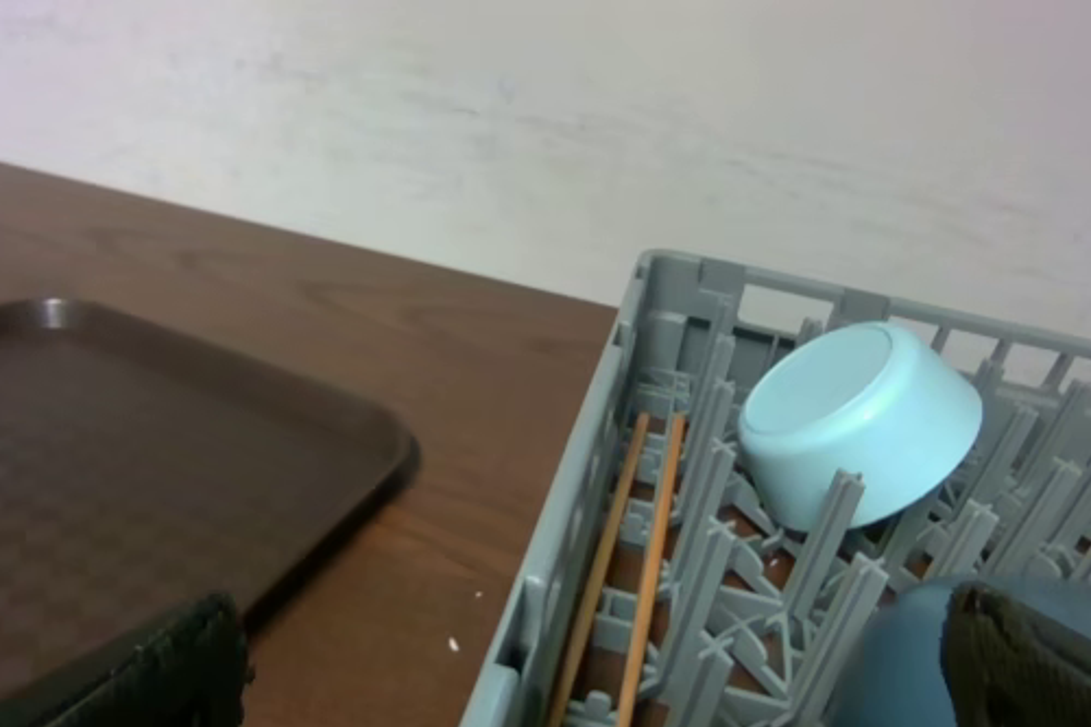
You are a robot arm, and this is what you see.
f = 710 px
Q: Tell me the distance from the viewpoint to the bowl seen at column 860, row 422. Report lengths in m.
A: 0.306 metres
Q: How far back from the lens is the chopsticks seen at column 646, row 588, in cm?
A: 30.9 centimetres
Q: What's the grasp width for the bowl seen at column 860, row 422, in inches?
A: 4.2 inches
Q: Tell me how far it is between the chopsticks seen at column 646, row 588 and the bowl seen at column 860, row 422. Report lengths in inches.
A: 4.6 inches
